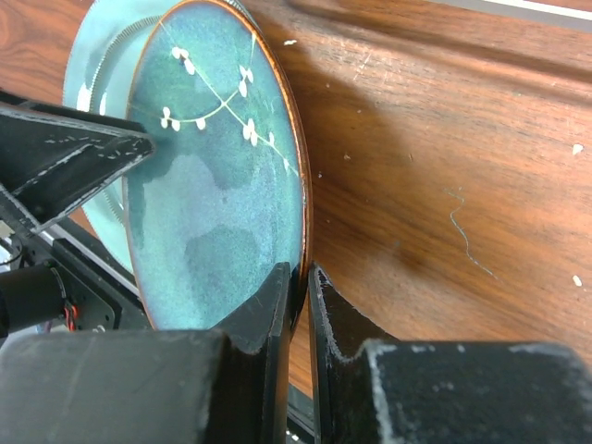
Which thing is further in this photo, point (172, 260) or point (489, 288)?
point (172, 260)

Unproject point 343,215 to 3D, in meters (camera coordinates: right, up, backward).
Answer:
(0.026, 0.008, -0.234)

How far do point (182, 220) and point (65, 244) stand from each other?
25.6cm

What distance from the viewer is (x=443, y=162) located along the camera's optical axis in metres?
0.201

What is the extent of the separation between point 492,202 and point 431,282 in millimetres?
57

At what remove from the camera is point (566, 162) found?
174 millimetres

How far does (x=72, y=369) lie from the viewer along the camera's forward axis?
32mm

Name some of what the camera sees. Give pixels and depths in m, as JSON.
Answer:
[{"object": "lighter teal plate", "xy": [82, 75], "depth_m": 0.275}, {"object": "darker teal plate", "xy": [213, 185], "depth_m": 0.212}]

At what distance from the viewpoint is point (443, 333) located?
0.214 m

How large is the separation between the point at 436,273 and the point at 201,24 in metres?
0.183

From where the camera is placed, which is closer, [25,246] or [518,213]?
[518,213]

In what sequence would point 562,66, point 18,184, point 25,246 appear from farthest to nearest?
point 25,246
point 18,184
point 562,66

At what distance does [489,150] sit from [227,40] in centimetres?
14.2

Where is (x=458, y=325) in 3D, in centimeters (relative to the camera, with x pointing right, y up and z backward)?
(9.0, -5.6, -21.0)

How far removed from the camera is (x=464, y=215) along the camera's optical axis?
7.85 inches

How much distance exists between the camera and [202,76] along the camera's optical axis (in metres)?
0.195

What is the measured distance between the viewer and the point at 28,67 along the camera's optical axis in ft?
1.273

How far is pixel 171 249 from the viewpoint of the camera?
241 mm
